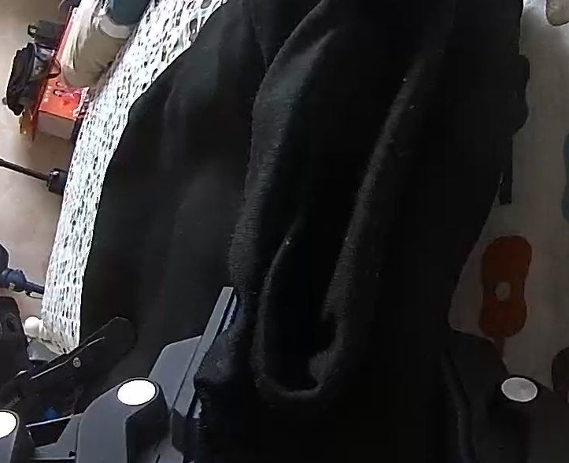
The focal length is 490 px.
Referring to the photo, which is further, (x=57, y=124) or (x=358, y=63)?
(x=57, y=124)

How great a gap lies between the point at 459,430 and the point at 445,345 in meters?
0.021

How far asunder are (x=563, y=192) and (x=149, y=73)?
652mm

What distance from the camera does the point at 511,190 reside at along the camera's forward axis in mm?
124

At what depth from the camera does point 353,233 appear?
84 mm

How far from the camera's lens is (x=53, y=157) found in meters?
2.173

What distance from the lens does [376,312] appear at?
0.087 metres

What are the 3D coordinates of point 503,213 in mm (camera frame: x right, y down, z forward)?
(61, -4, 125)

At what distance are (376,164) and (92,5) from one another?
1.283 metres

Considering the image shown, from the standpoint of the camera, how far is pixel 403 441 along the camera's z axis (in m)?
0.084

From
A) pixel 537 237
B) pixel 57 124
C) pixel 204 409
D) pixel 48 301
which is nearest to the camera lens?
pixel 204 409

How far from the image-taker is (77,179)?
115.3 centimetres

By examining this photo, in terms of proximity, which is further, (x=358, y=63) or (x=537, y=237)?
(x=537, y=237)

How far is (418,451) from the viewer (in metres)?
0.083

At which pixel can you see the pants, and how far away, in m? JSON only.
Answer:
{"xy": [363, 124], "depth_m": 0.090}

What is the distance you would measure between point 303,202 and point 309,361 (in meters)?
0.029

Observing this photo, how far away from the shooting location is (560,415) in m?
0.065

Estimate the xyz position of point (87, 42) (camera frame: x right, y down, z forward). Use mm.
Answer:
(-540, -492, 1151)
